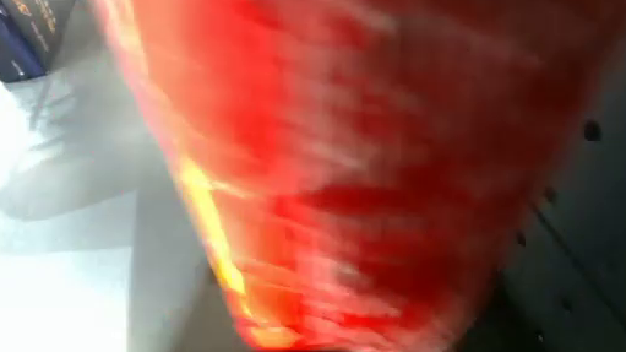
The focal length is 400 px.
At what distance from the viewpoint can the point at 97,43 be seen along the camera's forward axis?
1.068 feet

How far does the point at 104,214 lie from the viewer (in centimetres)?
21.0

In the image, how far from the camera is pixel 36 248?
0.197 m

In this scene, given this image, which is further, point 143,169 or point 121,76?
point 121,76

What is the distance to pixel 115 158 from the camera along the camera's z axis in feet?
0.775

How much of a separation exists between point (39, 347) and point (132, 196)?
8.1 cm

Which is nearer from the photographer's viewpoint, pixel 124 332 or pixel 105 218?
pixel 124 332

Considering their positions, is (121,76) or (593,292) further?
(121,76)

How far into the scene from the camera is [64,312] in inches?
6.89

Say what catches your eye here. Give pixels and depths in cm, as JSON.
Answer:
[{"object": "blue box", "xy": [22, 10], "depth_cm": 28.4}]

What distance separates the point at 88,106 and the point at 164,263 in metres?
0.146

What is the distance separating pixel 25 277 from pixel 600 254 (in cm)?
23.3

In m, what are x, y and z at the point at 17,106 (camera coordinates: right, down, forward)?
(-0.204, -0.048, 0.274)

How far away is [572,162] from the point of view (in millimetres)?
124

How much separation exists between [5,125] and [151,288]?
172 millimetres

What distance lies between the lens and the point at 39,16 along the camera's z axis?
0.307 m

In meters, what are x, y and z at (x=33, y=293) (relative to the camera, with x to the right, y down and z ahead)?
(-0.128, 0.054, 0.181)

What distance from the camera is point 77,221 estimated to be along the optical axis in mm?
207
